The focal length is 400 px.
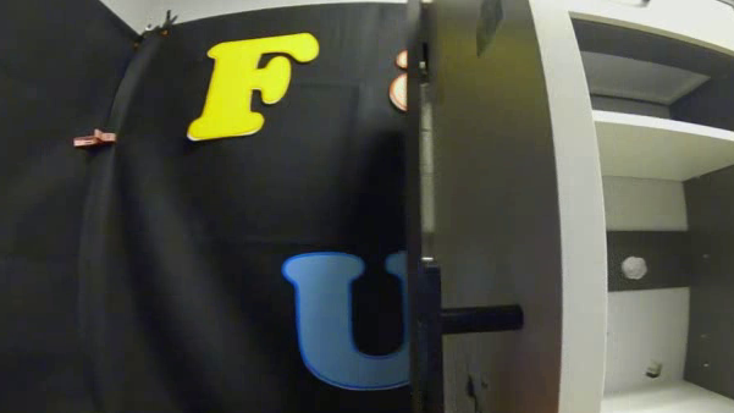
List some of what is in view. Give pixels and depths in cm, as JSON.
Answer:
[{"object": "shoe cabinet", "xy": [669, 190], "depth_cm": 19.9}]

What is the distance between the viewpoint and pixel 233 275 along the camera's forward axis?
0.794ft

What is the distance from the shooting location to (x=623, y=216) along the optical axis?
20.2cm

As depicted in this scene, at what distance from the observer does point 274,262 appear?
24.0 centimetres

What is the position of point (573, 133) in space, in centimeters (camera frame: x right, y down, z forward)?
(4.9, -2.2, 8.6)

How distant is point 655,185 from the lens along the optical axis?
0.664ft

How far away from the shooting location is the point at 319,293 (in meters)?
0.231

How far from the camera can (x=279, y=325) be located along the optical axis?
9.06 inches

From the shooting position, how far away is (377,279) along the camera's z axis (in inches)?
9.00

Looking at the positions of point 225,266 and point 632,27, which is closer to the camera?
point 632,27

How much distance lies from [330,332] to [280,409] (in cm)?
7.2

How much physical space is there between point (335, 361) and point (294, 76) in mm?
222

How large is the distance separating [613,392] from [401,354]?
141 mm

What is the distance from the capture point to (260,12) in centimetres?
29.6

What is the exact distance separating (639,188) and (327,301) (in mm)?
213

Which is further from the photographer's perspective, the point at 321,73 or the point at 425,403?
the point at 321,73

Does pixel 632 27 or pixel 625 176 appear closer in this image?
pixel 632 27

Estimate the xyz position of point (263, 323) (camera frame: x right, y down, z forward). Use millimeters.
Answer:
(-68, 81, 232)
